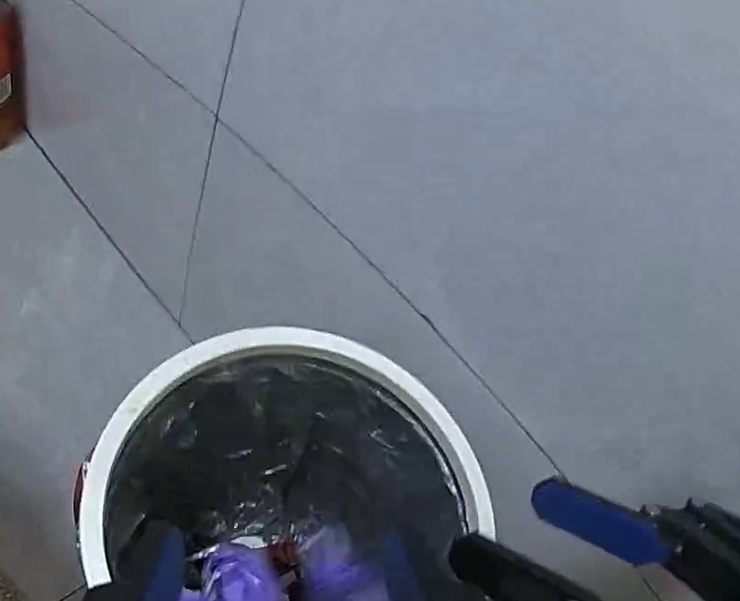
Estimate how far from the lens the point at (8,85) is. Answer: Its depth is about 26.7in.
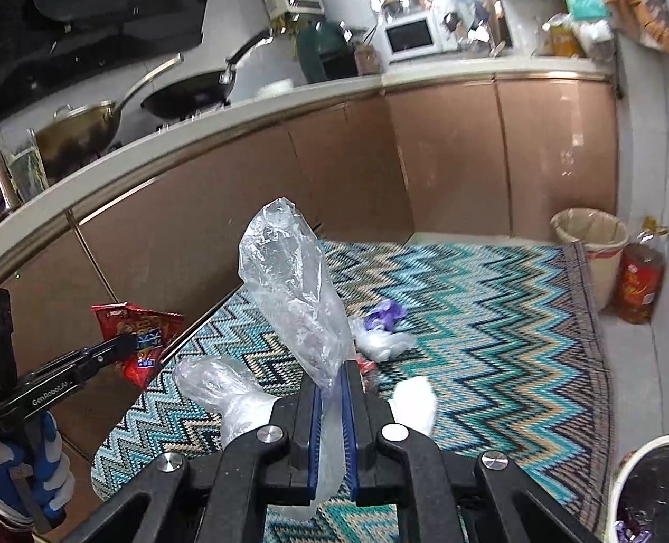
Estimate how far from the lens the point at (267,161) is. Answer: Its depth is about 29.1in.
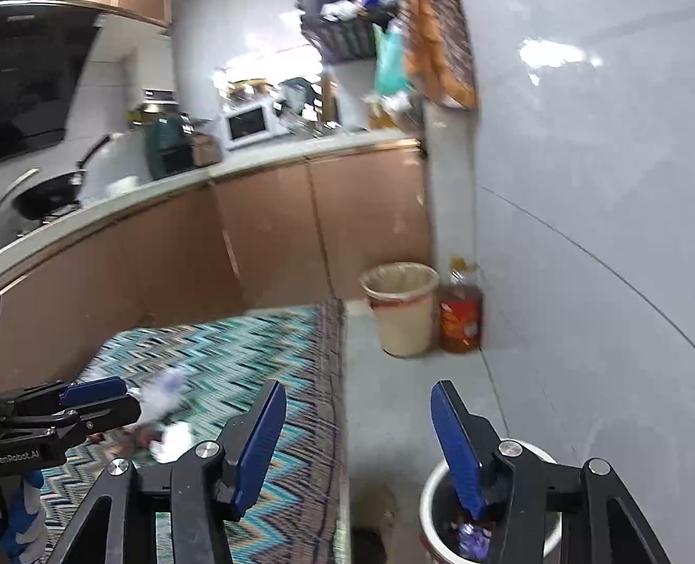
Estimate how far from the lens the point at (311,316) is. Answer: Its depth is about 22.8in.
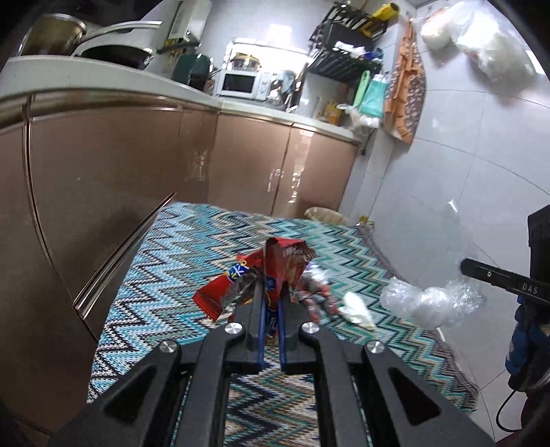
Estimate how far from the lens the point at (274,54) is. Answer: Its depth is about 54.3in.
